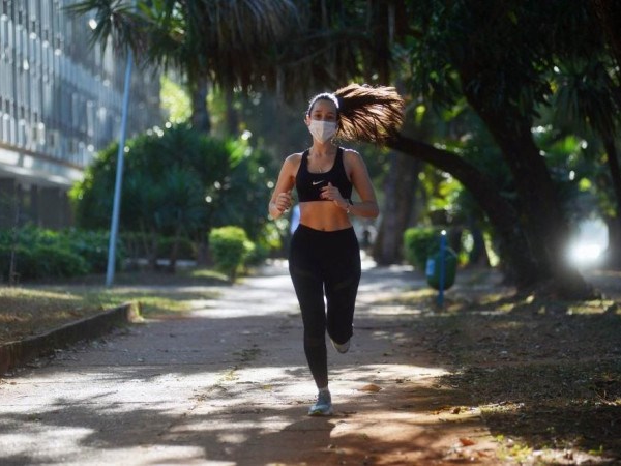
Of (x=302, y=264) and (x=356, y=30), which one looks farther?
(x=356, y=30)

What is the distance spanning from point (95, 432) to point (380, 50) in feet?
41.0

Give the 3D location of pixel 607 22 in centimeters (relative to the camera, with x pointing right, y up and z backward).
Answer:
(170, 121, -742)

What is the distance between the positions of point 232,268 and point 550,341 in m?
18.8

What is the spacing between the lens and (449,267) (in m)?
21.6

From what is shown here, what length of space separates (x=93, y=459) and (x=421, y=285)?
23308 millimetres

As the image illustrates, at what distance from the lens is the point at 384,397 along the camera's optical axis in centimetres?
839

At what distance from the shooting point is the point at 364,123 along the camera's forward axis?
834cm

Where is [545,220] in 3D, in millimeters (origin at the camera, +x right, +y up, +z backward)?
(3546, 195, -19440)

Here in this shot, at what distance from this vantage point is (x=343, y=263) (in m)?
7.71

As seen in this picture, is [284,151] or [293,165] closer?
[293,165]

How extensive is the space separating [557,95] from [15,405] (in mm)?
12034

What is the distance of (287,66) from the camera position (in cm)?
1892

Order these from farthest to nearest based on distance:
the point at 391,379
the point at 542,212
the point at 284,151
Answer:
1. the point at 284,151
2. the point at 542,212
3. the point at 391,379

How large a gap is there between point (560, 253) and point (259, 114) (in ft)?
150

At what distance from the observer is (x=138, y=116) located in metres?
67.5

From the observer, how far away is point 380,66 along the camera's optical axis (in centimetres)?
1890

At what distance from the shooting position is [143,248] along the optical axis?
34.6 metres

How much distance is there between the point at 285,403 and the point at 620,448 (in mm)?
2680

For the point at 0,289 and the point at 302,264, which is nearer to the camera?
the point at 302,264

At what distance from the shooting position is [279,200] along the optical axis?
25.4 ft

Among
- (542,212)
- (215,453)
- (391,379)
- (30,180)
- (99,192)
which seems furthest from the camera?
(30,180)

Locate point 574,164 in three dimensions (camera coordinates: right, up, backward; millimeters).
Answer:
(6535, 1701, -31899)
